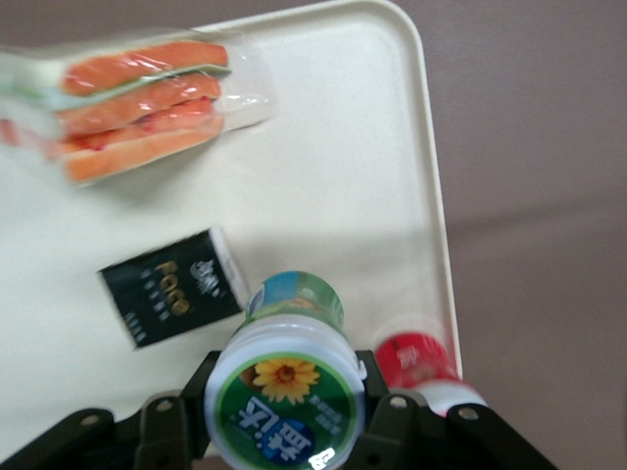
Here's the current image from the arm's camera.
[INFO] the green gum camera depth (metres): 0.121
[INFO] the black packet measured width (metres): 0.075
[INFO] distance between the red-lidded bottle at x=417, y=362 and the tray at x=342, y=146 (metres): 0.136
